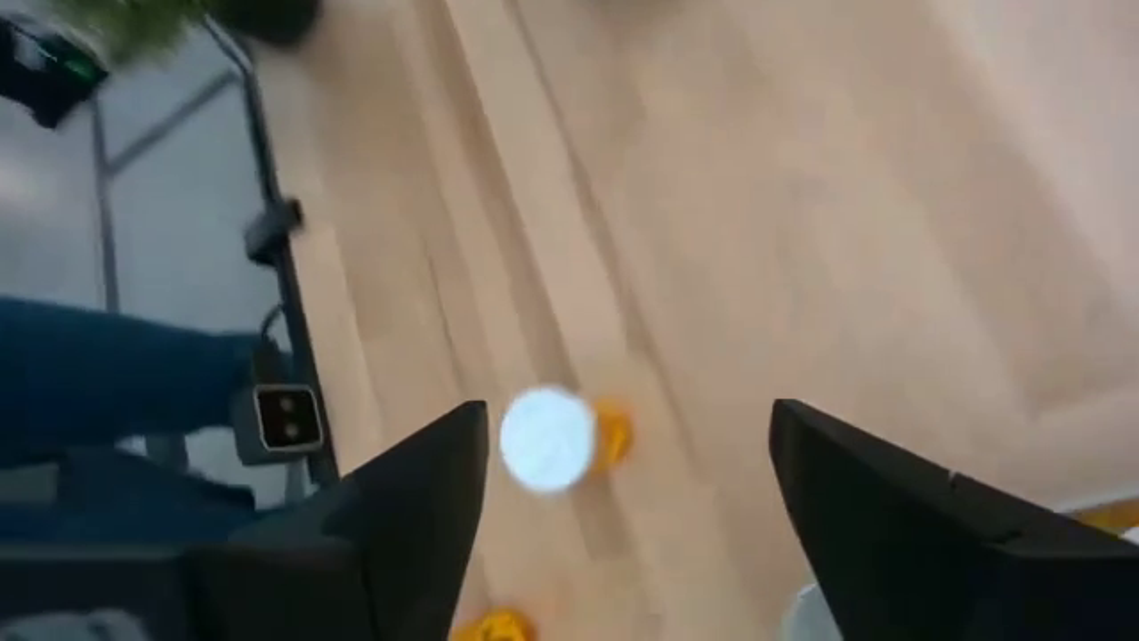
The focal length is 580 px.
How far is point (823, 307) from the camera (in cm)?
27.5
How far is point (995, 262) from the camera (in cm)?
24.8
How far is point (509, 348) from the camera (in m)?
0.343
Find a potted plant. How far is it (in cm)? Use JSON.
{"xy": [136, 27], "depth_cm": 34.5}
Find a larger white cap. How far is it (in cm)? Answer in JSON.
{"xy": [547, 437], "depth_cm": 25.4}
